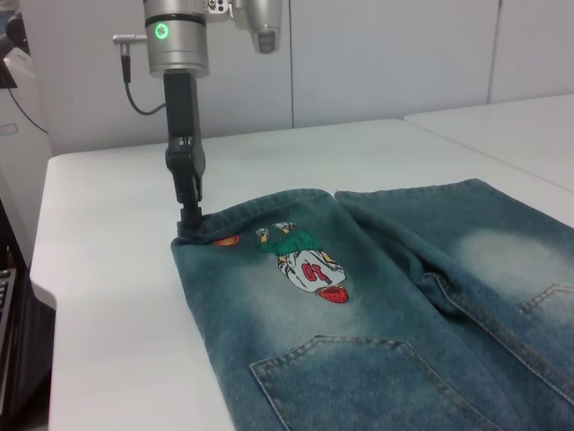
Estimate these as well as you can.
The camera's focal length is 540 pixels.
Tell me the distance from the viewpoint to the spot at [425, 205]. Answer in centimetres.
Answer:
62.3 centimetres
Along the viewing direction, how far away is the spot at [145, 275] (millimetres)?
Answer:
502 millimetres
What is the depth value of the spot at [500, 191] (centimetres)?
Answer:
64.6 centimetres
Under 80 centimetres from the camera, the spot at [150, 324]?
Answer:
yes
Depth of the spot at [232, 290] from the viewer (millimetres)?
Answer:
459 millimetres
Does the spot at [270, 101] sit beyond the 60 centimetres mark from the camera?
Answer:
yes
